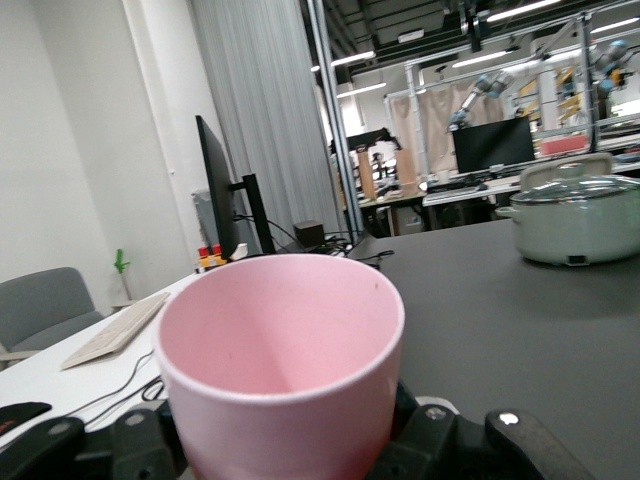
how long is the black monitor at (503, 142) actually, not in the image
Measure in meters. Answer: 0.523 m
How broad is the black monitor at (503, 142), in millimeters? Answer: 294 mm
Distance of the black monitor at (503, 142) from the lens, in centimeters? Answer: 274.5 cm
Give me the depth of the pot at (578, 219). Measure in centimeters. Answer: 72.8 cm
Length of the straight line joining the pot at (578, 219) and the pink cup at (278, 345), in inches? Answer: 30.3 in
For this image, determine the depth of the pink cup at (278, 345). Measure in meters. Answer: 0.148 m
